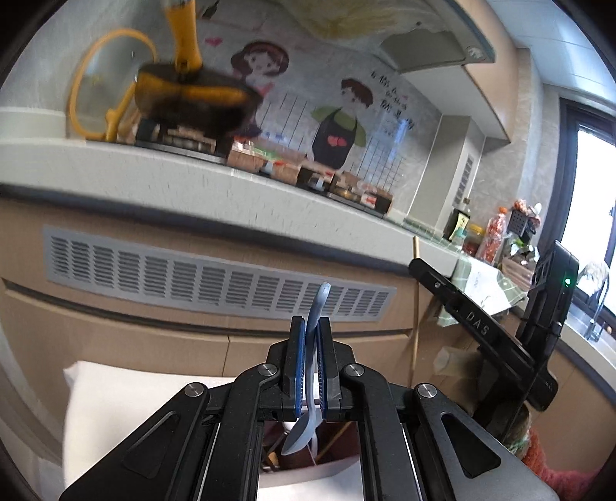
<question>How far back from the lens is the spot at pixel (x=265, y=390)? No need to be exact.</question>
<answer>Looks like 0.07 m.</answer>
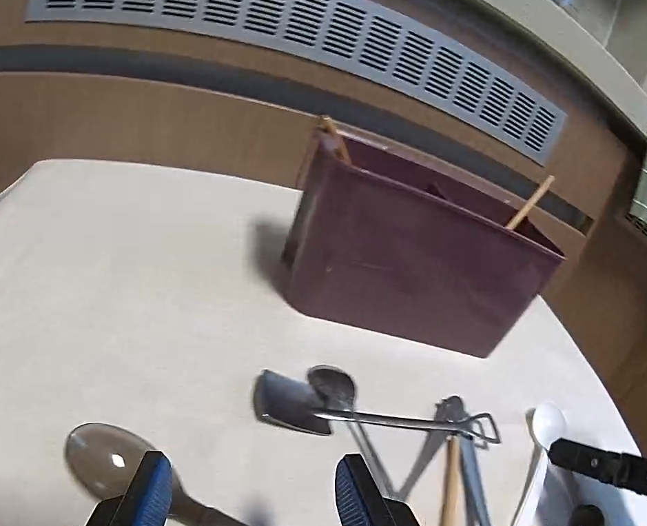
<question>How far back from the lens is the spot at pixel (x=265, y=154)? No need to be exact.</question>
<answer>Looks like 0.42 m.</answer>
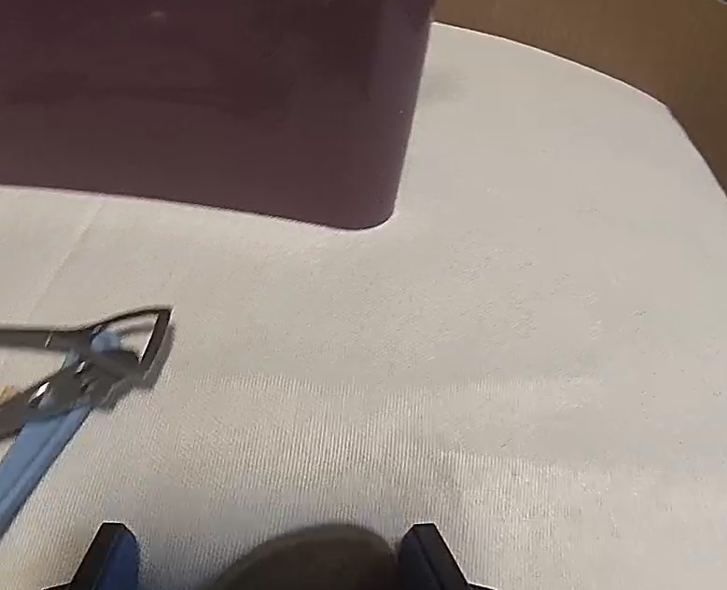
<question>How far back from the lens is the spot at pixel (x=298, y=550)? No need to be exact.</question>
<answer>Looks like 0.11 m.</answer>
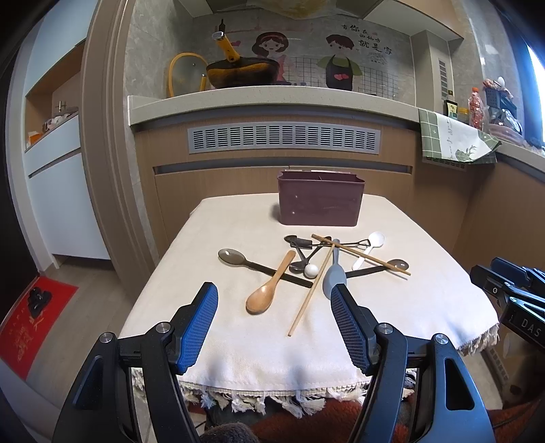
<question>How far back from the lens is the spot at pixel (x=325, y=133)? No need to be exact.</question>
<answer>Looks like 0.56 m.</answer>
